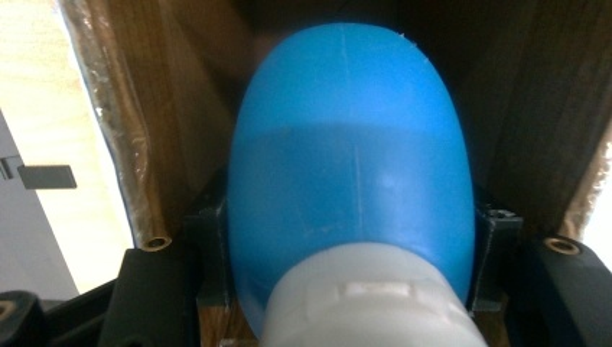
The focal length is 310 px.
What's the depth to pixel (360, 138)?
Roughly 2.7 in.
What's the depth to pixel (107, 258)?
Roughly 11.8 in.
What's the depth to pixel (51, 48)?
Roughly 8.7 in.
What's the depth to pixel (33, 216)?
Roughly 11.2 in.
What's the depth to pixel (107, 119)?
Roughly 2.3 in.
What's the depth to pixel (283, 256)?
Roughly 2.8 in.
